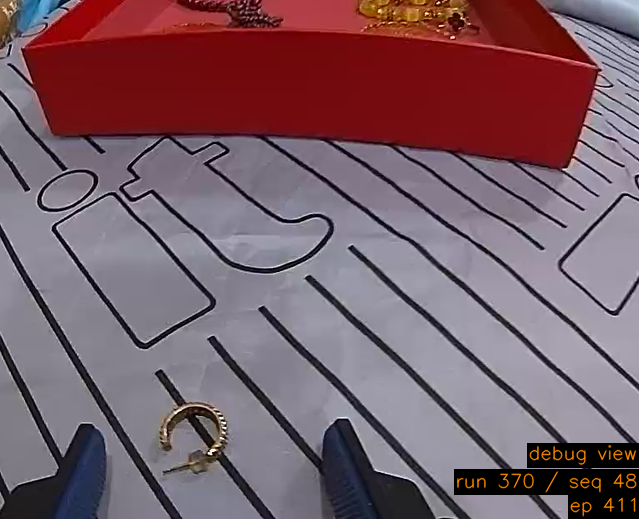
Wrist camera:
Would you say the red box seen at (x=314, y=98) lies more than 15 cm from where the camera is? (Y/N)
Y

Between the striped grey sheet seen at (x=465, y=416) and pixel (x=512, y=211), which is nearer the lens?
striped grey sheet seen at (x=465, y=416)

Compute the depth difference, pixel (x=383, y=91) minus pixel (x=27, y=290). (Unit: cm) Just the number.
3.6

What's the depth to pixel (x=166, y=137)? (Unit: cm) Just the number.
22.0

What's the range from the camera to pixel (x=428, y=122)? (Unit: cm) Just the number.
20.3

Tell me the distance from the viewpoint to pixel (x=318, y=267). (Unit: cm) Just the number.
16.8

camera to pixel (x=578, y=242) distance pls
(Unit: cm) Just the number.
18.2

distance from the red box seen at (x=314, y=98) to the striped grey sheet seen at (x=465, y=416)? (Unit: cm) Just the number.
13.1

